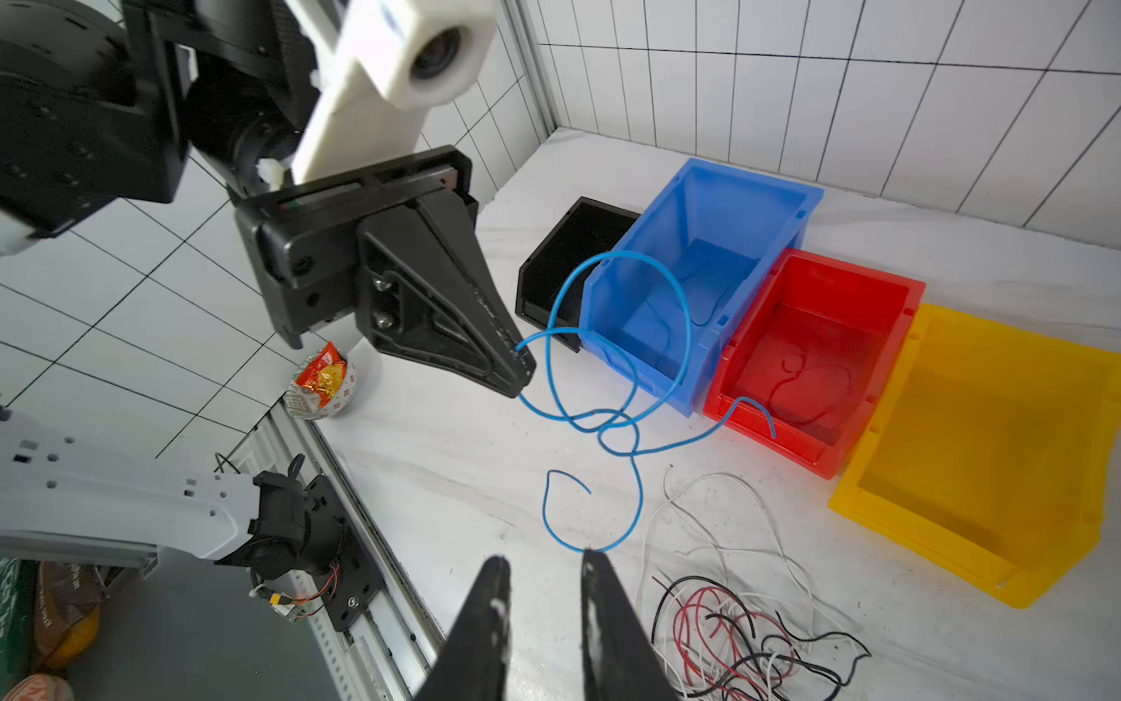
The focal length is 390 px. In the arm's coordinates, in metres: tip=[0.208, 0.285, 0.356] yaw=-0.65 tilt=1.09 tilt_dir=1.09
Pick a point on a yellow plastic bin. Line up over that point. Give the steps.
Yellow plastic bin: pixel (975, 475)
Going straight down, the gripper lands at: (662, 622)
Error right in the picture ≈ 0.277 m
Error up in the picture ≈ 0.096 m
Picture right, in the arm's axes = (cos(yaw), sin(yaw)) = (cos(-0.65), sin(-0.65)) = (0.796, -0.605)
Picture up, in the arm's axes = (-sin(yaw), cos(yaw)) = (0.605, 0.796)
Move = error right · picture right + error up · picture up = 0.277 · (0.796, -0.605) + 0.096 · (0.605, 0.796) = (0.279, -0.091) m
New position = tip + move = (0.208, 0.285) + (0.279, -0.091) = (0.487, 0.194) m
Distance to move = √(0.279² + (-0.091)²) = 0.293 m
Lined up to begin with (within 0.02 m)? 0.293 ≥ 0.02, so no
